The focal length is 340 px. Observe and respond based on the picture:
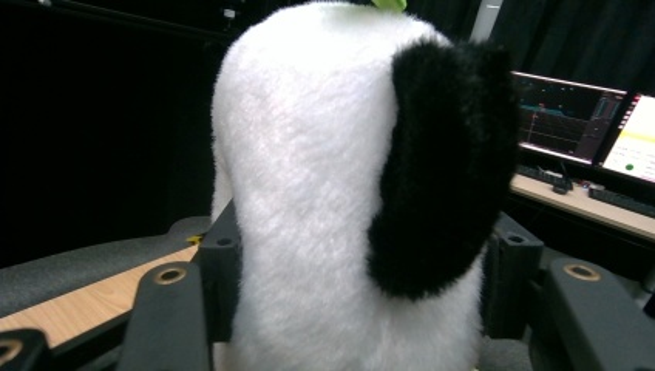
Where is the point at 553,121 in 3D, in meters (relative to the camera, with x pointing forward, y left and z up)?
(1.581, -1.076, 0.303)

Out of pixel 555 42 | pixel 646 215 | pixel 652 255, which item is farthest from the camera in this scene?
pixel 555 42

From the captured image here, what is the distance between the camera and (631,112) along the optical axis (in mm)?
1411

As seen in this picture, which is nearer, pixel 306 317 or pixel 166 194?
pixel 306 317

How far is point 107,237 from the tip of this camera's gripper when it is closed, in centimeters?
168.8

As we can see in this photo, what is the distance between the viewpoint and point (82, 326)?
471 mm

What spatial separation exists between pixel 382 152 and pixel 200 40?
1.493m

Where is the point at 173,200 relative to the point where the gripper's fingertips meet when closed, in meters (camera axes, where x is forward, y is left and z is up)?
(1.483, 0.738, -0.065)

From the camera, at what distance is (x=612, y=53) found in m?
1.537

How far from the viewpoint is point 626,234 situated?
1518 millimetres

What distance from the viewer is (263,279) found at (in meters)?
0.068

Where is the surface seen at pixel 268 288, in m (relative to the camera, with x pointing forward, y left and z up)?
(0.067, 0.012, -0.021)

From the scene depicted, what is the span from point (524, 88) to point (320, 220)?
1899 millimetres

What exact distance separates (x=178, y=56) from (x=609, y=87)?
1828 mm

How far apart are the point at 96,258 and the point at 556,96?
2.178m

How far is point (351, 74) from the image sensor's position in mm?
64

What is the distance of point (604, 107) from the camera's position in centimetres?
146.8

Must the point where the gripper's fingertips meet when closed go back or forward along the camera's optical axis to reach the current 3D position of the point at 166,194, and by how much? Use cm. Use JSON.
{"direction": "forward", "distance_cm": 144.4}

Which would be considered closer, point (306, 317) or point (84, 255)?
point (306, 317)

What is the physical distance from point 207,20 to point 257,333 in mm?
1472

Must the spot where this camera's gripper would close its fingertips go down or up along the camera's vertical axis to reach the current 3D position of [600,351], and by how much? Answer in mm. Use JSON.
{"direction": "down", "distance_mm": 18}

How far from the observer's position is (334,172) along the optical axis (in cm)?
6.4

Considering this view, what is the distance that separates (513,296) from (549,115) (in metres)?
1.859

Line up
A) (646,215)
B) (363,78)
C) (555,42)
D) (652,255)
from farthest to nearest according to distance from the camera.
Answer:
(555,42), (652,255), (646,215), (363,78)

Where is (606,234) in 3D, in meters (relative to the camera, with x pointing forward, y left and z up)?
(1.583, -1.327, -0.233)

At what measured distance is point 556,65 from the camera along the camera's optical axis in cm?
166.3

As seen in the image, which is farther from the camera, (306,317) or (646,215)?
(646,215)
